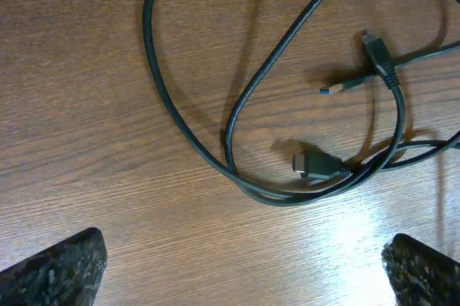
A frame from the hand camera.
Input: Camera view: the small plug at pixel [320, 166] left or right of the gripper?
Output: right
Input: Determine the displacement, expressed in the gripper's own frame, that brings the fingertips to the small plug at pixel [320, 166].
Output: right: 51 millimeters, down: 42 millimeters, forward: 123 millimeters
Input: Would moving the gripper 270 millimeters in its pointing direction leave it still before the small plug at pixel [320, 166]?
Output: no
